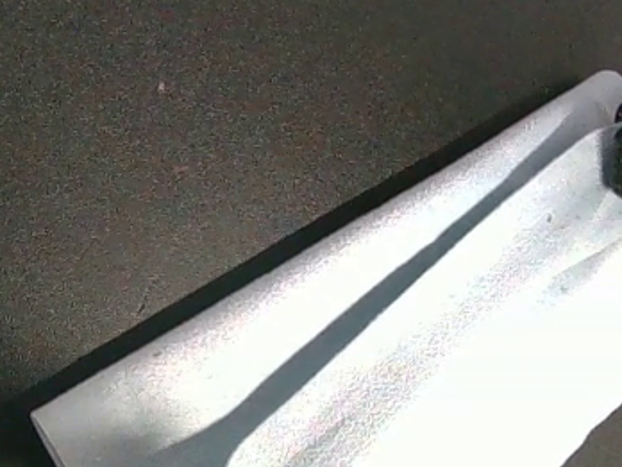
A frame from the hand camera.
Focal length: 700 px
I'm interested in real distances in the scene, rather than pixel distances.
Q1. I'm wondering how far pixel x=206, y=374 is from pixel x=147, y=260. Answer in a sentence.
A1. The distance separating pixel x=147, y=260 and pixel x=206, y=374 is roughly 0.020 meters.

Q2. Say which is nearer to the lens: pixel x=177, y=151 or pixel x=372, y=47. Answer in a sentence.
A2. In this photo, of pixel x=177, y=151 and pixel x=372, y=47, the one closer to the camera is pixel x=177, y=151.

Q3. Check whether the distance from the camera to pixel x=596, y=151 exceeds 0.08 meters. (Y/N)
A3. Y.

